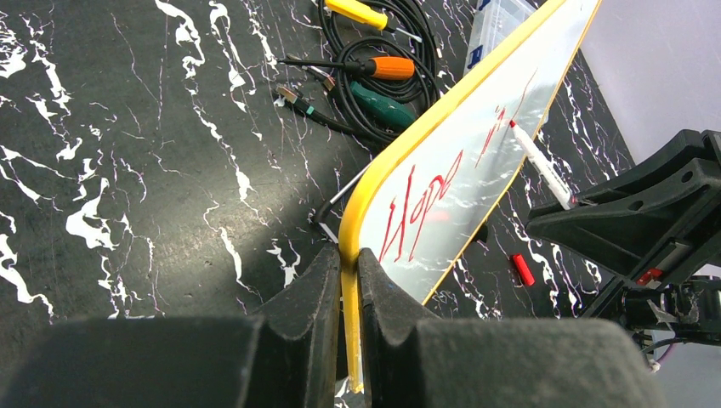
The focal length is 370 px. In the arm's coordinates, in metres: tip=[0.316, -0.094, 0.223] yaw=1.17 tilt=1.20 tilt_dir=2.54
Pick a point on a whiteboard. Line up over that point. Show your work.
Whiteboard: at (434, 183)
Where the gripper would land: (240, 283)
Offset right in the image ~ 0.045 m
Offset up in the image ~ 0.037 m
Image right, in the arm's axes = (cos(yaw), sin(yaw)) = (cos(1.17), sin(1.17)) = (0.390, 0.921)
Image up, in the arm's axes = (-sin(yaw), cos(yaw)) = (-0.921, 0.390)
Move = offset right * image right + offset up * image up = 0.045 * (0.390, 0.921) + 0.037 * (-0.921, 0.390) = (-0.017, 0.056) m
Target = tip + move = (0.316, -0.094) + (-0.017, 0.056) = (0.299, -0.038) m
Distance to move = sqrt((-0.017)**2 + 0.056**2) = 0.059 m
Lined up to begin with (within 0.02 m)? 0.059 >= 0.02, so no
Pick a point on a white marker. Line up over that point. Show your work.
White marker: at (557, 184)
Where the gripper would land: (240, 283)
Offset right in the image ~ 0.189 m
Offset up in the image ~ 0.068 m
Image right, in the arm's axes = (cos(yaw), sin(yaw)) = (cos(1.17), sin(1.17)) = (0.390, 0.921)
Image up, in the arm's axes = (-sin(yaw), cos(yaw)) = (-0.921, 0.390)
Move = offset right * image right + offset up * image up = 0.189 * (0.390, 0.921) + 0.068 * (-0.921, 0.390) = (0.011, 0.201) m
Target = tip + move = (0.316, -0.094) + (0.011, 0.201) = (0.327, 0.107) m
Distance to move = sqrt(0.011**2 + 0.201**2) = 0.201 m
Lined up to begin with (within 0.02 m)? 0.201 >= 0.02, so no
